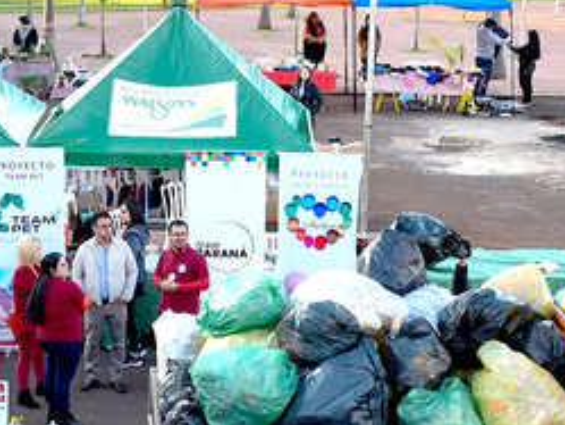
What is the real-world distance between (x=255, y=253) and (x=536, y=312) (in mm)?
5350

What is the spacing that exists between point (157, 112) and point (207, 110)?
0.49m

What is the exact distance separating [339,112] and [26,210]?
585 inches

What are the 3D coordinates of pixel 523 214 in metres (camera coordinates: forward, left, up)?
(18.34, -3.29, -0.03)

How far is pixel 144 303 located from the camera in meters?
12.5

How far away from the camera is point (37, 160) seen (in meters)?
12.4

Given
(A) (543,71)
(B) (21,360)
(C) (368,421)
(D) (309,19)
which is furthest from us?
(A) (543,71)

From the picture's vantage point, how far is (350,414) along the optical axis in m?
7.09

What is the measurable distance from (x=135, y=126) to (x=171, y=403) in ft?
19.2

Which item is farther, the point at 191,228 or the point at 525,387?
the point at 191,228

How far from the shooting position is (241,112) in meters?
13.0

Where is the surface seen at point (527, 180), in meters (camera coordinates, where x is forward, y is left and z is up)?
(20.69, -3.78, 0.49)

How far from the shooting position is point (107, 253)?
1127 centimetres

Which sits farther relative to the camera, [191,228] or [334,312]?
[191,228]

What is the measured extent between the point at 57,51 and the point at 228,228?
2364 centimetres

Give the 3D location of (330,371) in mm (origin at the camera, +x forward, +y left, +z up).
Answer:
(7193, -257, -857)

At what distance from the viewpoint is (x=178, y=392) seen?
747 centimetres

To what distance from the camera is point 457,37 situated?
4201 centimetres

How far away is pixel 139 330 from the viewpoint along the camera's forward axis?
12.5 m

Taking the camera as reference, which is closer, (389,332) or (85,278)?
(389,332)

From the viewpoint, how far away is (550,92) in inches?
1175

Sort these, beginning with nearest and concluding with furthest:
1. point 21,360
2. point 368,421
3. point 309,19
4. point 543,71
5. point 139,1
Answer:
1. point 368,421
2. point 21,360
3. point 309,19
4. point 543,71
5. point 139,1

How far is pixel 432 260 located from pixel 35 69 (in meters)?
18.5
